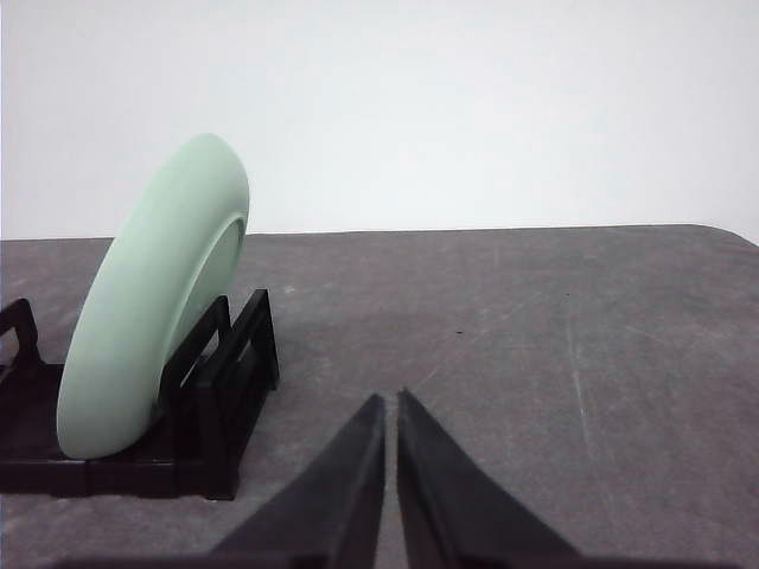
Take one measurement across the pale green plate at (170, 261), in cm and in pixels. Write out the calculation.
Physical size ~ 17.3 cm
Edges: (63, 449), (234, 155)
Size in pixels = sqrt((234 - 63)**2 + (449 - 155)**2) = 340 px
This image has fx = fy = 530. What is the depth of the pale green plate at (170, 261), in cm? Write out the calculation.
Depth = focal length * physical size / size in pixels = 530 * 17.3 / 340 = 27.0 cm
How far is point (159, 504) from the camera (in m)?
0.302
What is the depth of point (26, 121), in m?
0.690
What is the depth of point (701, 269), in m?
0.584
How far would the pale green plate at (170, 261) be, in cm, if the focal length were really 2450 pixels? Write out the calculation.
Depth = focal length * physical size / size in pixels = 2450 * 17.3 / 340 = 124.7 cm
